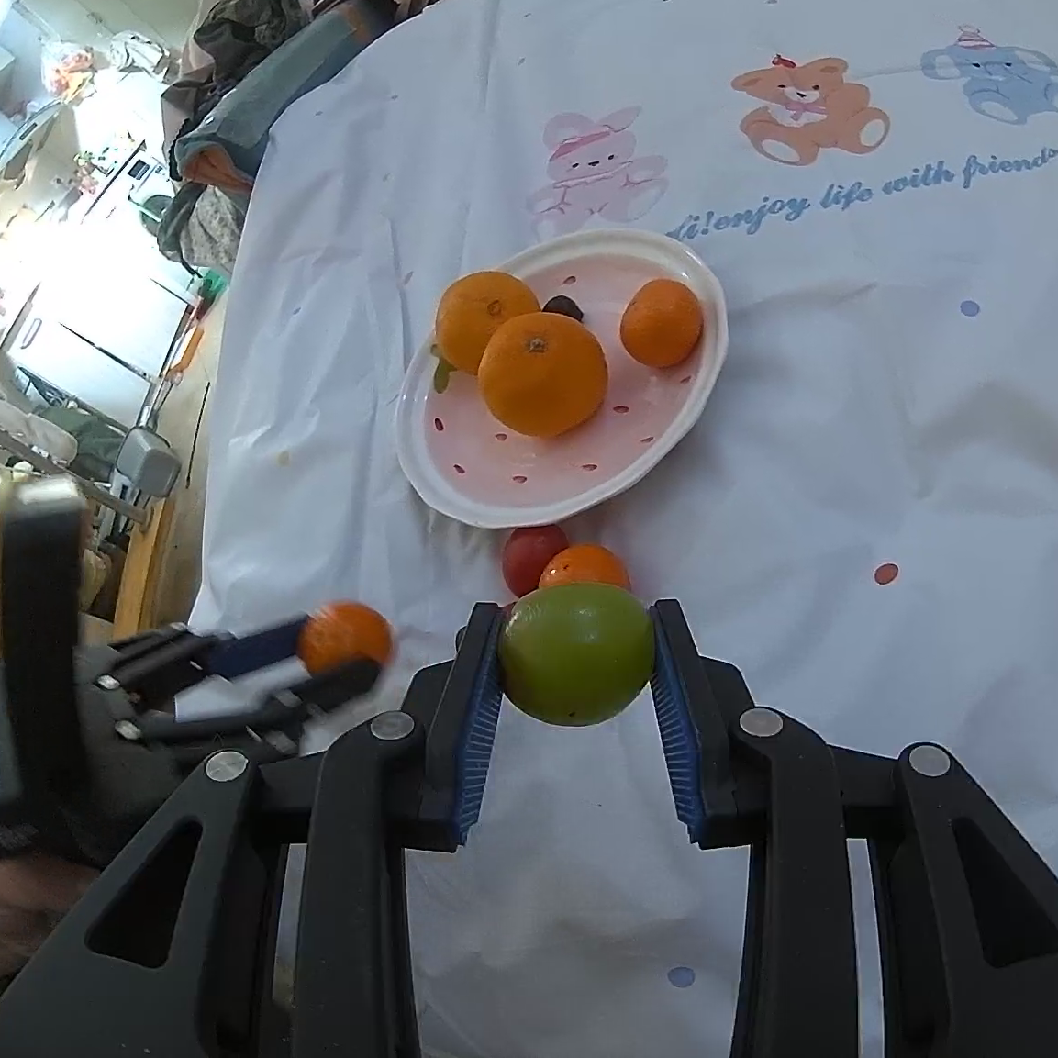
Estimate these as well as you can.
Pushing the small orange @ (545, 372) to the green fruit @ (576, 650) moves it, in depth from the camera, closer
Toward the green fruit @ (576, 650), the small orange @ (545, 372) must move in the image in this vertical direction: down.
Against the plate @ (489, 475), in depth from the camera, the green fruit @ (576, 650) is closer.
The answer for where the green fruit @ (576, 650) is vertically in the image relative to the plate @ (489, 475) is down.
